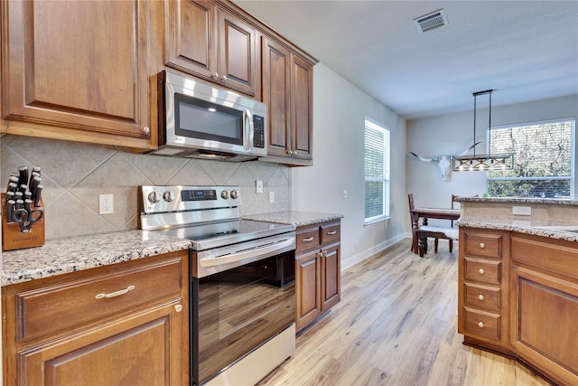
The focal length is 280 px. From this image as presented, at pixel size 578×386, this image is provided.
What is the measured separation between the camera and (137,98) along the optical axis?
1465 mm

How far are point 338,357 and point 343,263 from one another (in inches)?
78.0

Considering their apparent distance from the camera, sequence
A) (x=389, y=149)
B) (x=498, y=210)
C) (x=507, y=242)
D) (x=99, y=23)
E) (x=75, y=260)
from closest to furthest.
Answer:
1. (x=75, y=260)
2. (x=99, y=23)
3. (x=507, y=242)
4. (x=498, y=210)
5. (x=389, y=149)

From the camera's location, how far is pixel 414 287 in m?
3.27

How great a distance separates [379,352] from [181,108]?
2138mm

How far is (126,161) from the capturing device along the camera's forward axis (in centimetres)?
172

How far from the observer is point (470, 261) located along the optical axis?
2061 millimetres

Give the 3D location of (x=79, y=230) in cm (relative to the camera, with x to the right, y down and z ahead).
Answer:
(-113, 20, 151)

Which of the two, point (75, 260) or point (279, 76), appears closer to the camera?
point (75, 260)

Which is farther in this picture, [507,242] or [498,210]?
[498,210]

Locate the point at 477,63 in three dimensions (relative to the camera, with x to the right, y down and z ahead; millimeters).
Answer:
(2276, -1561, 3400)

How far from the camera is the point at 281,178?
2.83 m

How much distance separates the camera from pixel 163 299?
50.8 inches

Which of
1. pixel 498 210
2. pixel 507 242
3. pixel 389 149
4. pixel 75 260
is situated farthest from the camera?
pixel 389 149

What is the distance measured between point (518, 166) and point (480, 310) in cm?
431

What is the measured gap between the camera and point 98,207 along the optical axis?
159 cm

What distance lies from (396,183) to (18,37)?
227 inches

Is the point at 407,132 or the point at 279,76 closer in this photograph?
the point at 279,76

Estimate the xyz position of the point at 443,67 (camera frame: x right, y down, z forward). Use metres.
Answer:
(1.93, -1.56, 3.51)

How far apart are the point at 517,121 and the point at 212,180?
5613mm

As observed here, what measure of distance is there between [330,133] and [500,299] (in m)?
2.47

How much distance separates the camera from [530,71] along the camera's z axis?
3.64m

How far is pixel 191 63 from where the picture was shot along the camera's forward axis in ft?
5.55
